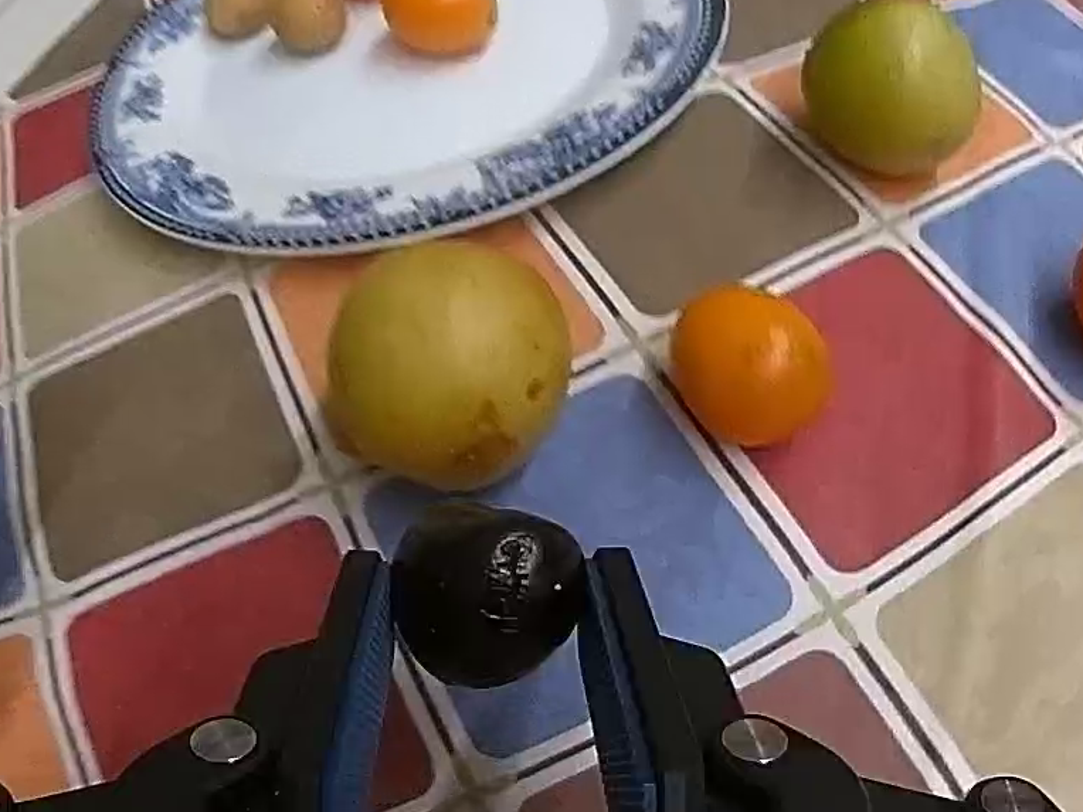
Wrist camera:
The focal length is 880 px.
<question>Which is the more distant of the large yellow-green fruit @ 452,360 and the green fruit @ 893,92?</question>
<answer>The green fruit</answer>
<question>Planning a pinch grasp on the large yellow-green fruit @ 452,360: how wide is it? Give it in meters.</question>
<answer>0.045m</answer>
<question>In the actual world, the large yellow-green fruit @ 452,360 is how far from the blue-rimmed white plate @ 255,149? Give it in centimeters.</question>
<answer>14.0cm</answer>
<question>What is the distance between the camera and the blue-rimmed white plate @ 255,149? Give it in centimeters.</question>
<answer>26.0cm</answer>
